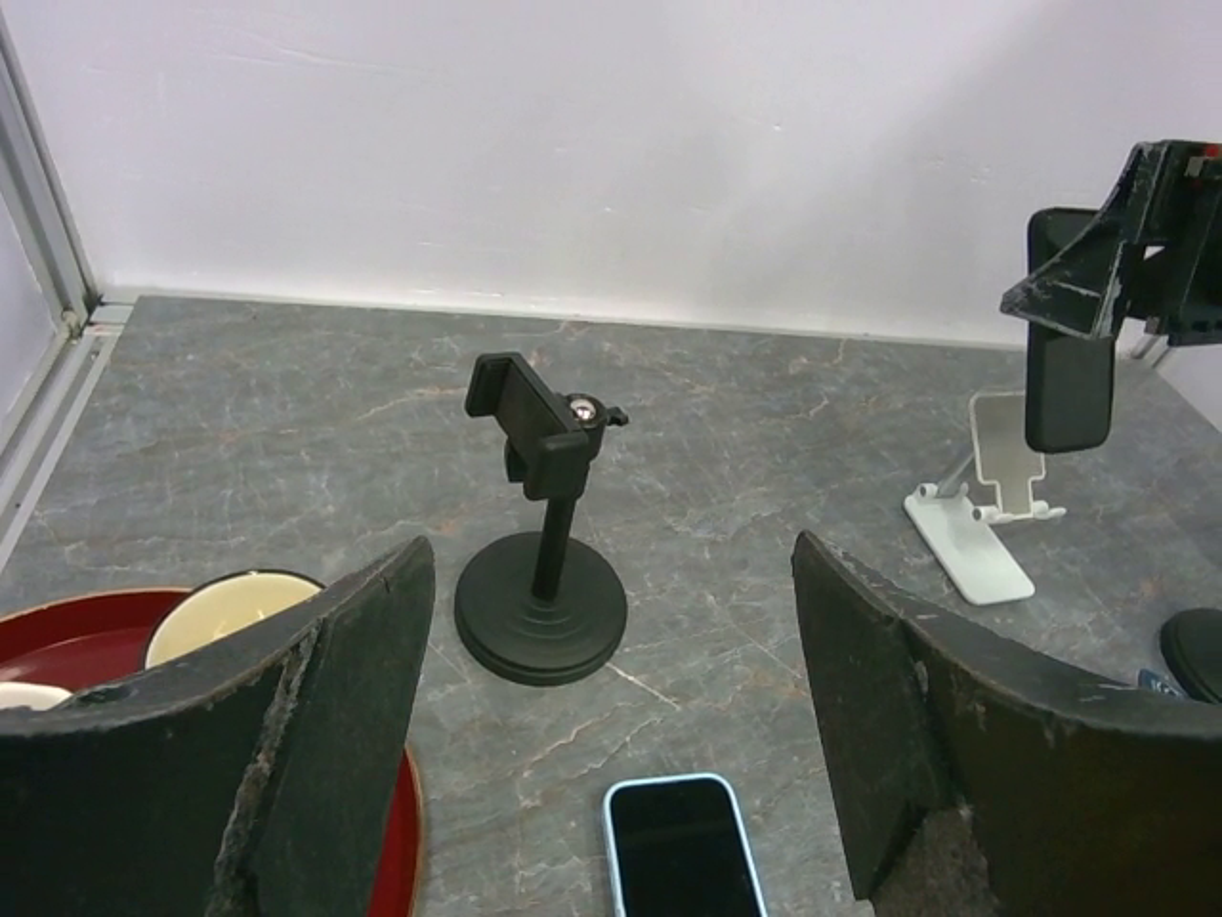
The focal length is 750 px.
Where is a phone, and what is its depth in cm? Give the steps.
Position in the image: (676, 839)
Endpoints: (607, 857), (748, 843)
Apparent size = √((748 - 607)² + (857 - 843)²) = 142 px
Physical size ≈ 7.7 cm
Depth = focal length · physical size / apparent size = 750 · 7.7 / 142 = 40.7 cm
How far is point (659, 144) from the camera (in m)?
0.665
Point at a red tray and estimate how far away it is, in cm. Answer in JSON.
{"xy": [73, 644], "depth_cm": 41.4}
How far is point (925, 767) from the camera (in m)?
0.086
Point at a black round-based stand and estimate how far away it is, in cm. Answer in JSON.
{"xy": [1190, 639], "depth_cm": 56.5}
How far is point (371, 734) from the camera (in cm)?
11.1
